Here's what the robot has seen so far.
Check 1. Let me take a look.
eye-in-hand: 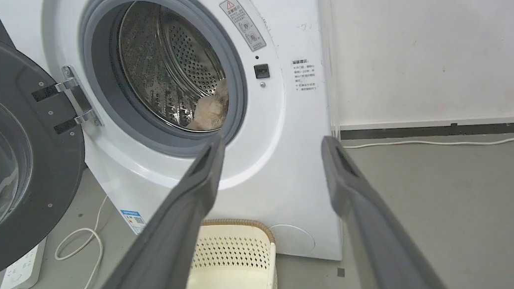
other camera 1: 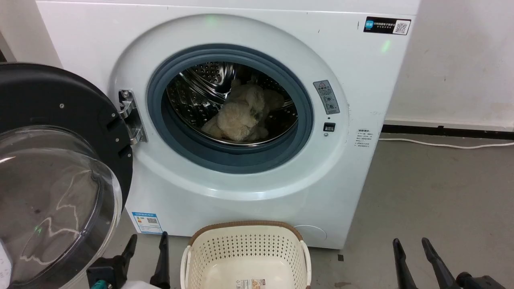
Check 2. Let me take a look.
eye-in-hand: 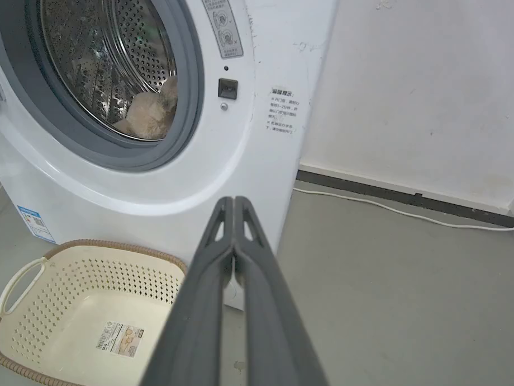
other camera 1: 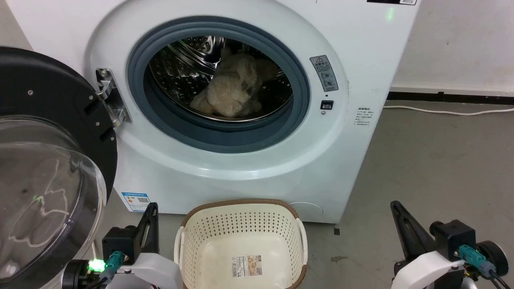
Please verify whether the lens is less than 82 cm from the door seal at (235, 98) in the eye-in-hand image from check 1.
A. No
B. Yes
B.
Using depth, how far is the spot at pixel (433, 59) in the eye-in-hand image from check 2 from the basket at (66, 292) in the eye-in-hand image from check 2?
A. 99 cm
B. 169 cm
A.
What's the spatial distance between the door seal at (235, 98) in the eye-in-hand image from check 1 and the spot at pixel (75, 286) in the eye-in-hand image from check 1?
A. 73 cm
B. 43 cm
A.
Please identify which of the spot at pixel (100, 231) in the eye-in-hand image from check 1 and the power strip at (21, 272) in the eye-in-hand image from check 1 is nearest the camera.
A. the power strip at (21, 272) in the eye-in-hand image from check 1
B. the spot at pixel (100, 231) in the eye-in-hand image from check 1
A.
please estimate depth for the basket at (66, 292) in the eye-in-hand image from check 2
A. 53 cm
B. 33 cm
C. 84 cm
A.
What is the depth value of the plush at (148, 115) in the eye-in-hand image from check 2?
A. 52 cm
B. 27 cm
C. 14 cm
A.
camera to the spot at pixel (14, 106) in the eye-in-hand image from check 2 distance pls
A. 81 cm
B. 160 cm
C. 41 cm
C.
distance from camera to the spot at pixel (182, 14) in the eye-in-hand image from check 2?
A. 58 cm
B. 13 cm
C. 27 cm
C.
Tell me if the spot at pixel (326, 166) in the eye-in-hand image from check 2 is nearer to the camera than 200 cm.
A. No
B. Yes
B.
